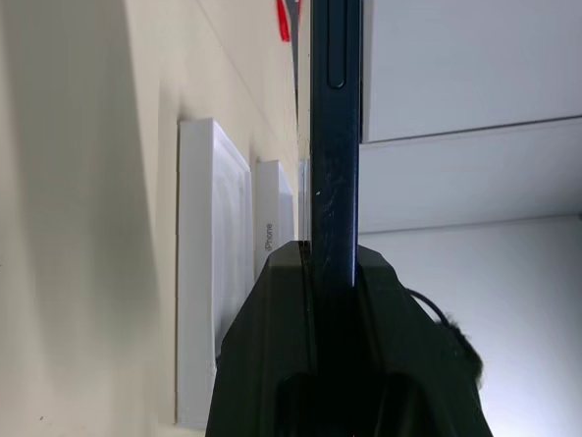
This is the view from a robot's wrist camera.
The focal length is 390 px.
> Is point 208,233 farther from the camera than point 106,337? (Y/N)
Y
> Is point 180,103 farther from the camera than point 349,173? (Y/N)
Y
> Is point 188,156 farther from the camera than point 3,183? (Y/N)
Y
